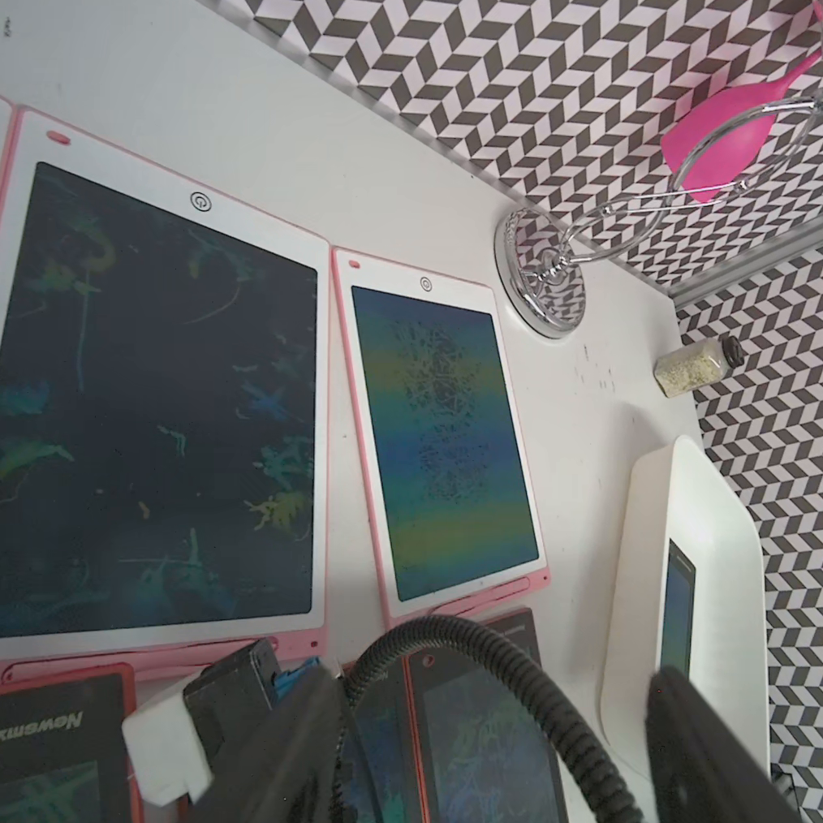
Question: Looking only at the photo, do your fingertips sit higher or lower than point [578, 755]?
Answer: The fingertips are higher in the photo.

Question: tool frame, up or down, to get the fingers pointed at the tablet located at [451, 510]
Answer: Go down.

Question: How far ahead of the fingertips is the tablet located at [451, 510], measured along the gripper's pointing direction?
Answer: 307 millimeters along the approach axis.

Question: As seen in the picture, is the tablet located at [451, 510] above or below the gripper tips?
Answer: The tablet located at [451, 510] appears above the gripper tips in the picture.

